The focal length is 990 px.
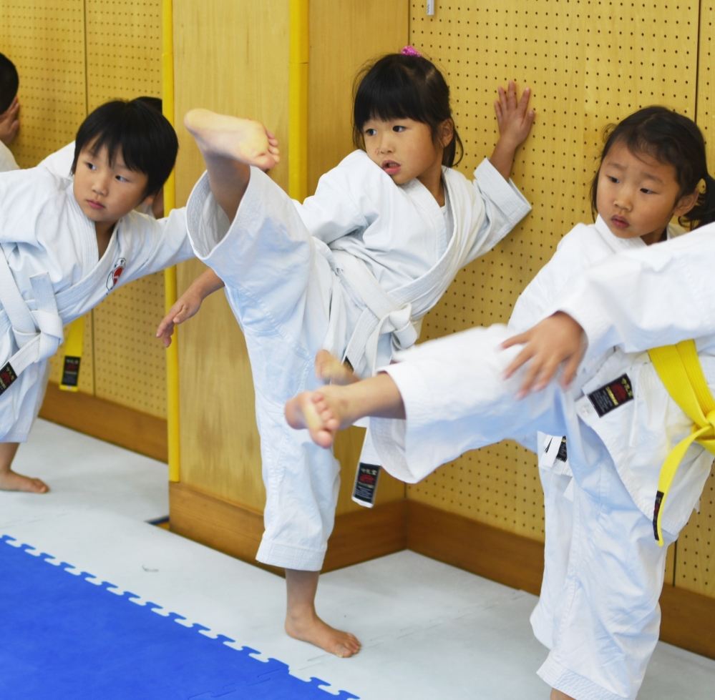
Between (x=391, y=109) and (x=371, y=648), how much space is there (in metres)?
1.31

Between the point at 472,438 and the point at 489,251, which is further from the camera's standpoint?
the point at 489,251

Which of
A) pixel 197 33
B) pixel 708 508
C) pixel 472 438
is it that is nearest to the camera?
pixel 472 438

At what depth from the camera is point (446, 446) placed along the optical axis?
1.65 meters

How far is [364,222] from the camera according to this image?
242 centimetres

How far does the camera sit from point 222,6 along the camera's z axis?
274 cm

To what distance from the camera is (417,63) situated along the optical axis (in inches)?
96.0

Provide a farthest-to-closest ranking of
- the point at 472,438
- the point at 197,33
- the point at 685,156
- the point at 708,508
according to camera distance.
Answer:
the point at 197,33 → the point at 708,508 → the point at 685,156 → the point at 472,438

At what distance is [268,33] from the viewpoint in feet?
8.62

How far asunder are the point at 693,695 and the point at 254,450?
134 centimetres

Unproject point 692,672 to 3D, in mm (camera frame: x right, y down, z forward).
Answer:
(781, 753, 2305)

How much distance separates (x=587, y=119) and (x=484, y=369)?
117 cm

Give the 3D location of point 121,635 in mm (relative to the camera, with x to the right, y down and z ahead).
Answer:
(-565, 683, 2363)

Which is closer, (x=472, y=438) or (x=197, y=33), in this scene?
(x=472, y=438)

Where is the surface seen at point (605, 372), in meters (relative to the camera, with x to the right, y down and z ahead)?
(0.45, 0.04, 1.80)

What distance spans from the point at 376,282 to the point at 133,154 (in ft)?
2.93

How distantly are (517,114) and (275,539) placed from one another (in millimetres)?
1266

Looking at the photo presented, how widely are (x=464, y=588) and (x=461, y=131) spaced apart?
1.28m

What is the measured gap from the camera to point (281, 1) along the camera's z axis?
258 cm

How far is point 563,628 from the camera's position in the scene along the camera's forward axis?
6.37 feet

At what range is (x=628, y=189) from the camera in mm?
1999

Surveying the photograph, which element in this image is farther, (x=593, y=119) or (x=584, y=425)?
(x=593, y=119)

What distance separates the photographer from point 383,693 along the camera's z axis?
7.08ft
